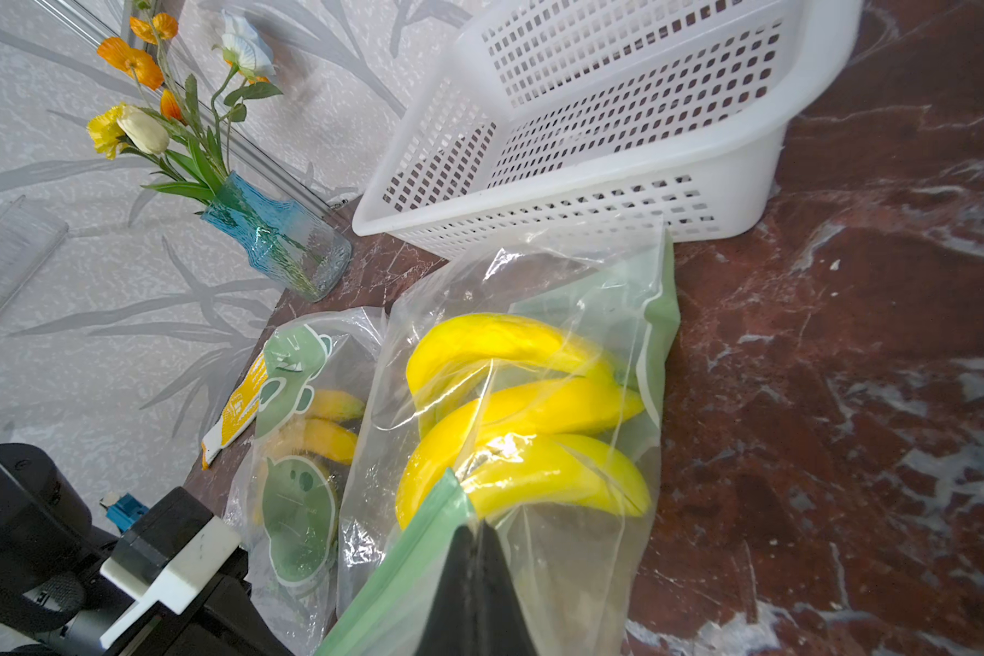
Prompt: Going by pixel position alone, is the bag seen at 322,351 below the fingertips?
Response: No.

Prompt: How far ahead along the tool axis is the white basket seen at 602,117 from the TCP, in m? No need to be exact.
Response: 0.33 m from the fingertips.

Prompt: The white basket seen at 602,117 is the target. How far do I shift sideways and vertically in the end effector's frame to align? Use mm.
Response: Shift 118 mm right and 101 mm up.

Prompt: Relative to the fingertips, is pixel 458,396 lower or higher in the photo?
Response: In the photo, pixel 458,396 appears higher than the fingertips.

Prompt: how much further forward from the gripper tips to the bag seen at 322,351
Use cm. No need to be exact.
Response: Around 30 cm forward.

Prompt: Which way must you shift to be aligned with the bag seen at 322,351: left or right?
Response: Going by the photo, left.

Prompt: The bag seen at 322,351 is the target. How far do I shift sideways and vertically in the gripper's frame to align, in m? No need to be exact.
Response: You'd move 0.17 m left and 0.12 m down.

